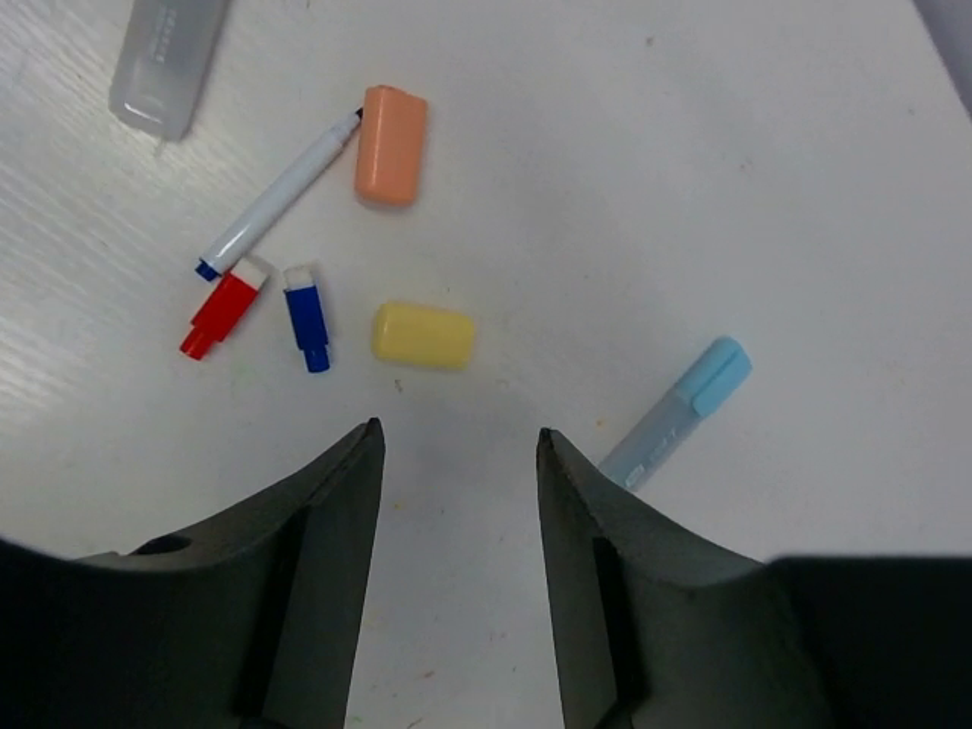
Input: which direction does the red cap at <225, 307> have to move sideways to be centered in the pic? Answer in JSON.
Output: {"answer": "right"}
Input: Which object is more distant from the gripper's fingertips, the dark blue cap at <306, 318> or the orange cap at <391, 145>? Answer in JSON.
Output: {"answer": "orange cap"}
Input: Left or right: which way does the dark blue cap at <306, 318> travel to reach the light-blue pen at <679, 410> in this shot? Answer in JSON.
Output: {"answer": "right"}
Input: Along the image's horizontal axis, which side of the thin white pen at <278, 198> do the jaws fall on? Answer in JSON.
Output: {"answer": "right"}
